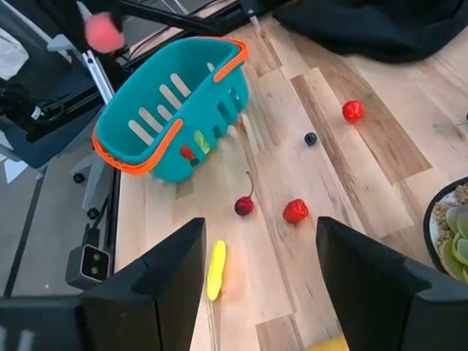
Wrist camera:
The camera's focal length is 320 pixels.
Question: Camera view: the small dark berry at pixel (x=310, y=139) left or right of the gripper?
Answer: Right.

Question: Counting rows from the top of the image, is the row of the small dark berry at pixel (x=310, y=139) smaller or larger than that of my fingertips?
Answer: Smaller.

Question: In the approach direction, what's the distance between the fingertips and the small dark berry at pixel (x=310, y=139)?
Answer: 11.6 inches.

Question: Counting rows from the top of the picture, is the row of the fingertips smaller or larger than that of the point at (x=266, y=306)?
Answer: Smaller.

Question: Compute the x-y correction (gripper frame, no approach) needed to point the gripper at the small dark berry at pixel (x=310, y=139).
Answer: Right by 3.3 inches; down by 1.6 inches.

